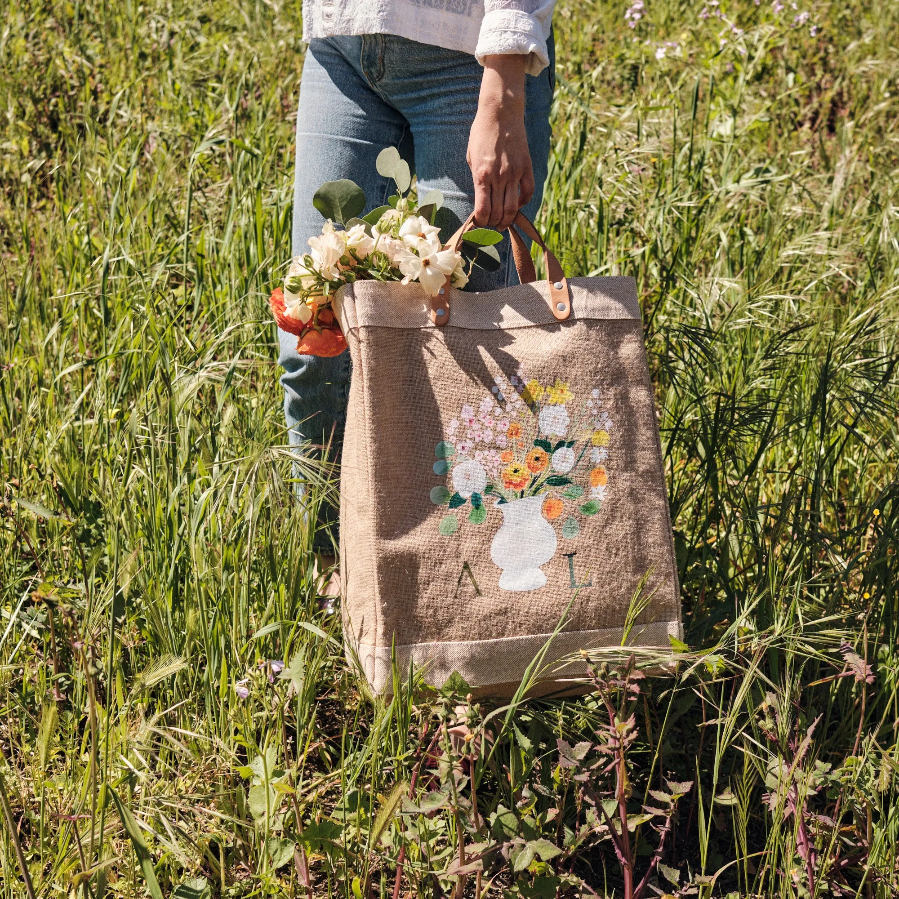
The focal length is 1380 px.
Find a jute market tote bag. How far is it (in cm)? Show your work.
Pixel: (500, 477)
Opposite edges: (500, 693), (518, 218)
Apparent span = sqrt((518 - 500)**2 + (693 - 218)**2) = 475 px
Physical span ~ 58.1 cm
Depth = focal length * physical span / apparent span = 1380 * 58.1 / 475 = 168.8 cm
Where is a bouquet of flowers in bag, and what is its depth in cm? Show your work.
Pixel: (371, 254)
Opposite edges: (272, 310), (490, 229)
Apparent span = sqrt((490 - 272)**2 + (310 - 229)**2) = 233 px
Physical span ~ 29.2 cm
Depth = focal length * physical span / apparent span = 1380 * 29.2 / 233 = 172.9 cm
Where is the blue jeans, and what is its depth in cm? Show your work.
Pixel: (350, 142)
Opposite edges: (314, 545), (429, 45)
Apparent span = sqrt((429 - 314)**2 + (545 - 45)**2) = 513 px
Physical span ~ 71.1 cm
Depth = focal length * physical span / apparent span = 1380 * 71.1 / 513 = 191.3 cm
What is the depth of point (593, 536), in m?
1.696
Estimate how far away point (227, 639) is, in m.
1.866
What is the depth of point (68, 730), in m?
1.784
